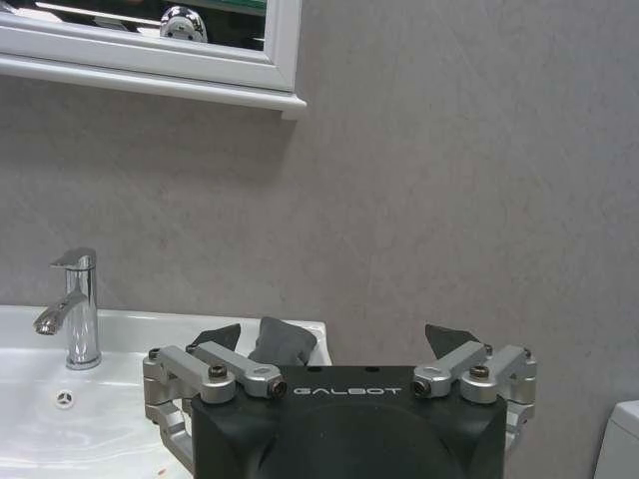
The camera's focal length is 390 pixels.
[INFO] the surface at (485, 297) vs the surface at (250, 67) farther: surface at (485, 297)
[INFO] the surface at (158, 83) or the surface at (612, 171) nearer camera: surface at (158, 83)
[INFO] viewer distance to the surface at (387, 22) (m): 0.611
[INFO] estimated depth of the surface at (123, 165) (m): 0.620
[INFO] depth of the surface at (581, 65) (m): 0.653
[INFO] the surface at (387, 22) to the surface at (612, 171) straight line (m): 0.485
